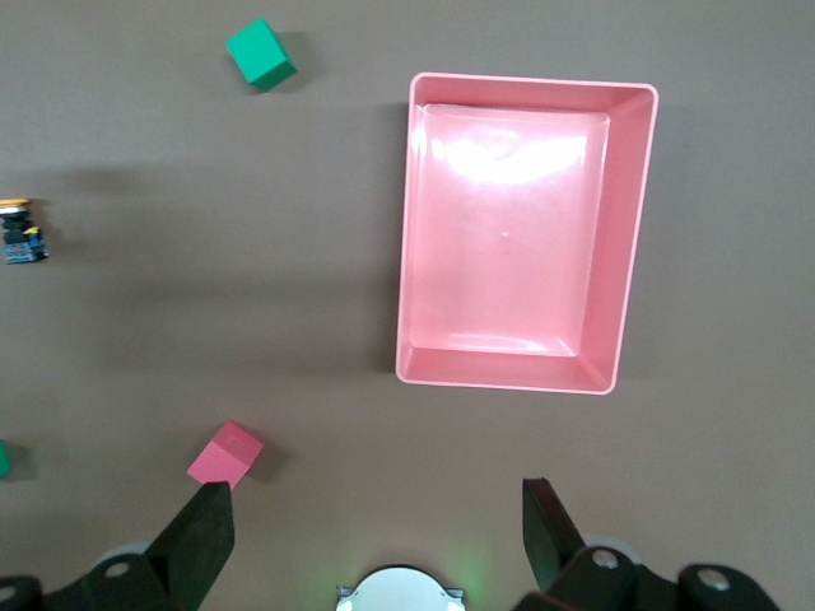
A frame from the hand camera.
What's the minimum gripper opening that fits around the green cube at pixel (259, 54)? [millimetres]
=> 51mm
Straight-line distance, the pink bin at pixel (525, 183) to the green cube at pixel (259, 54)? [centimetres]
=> 33.1cm
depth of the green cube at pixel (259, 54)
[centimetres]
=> 52.4cm
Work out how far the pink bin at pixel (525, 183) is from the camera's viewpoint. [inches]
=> 23.3in
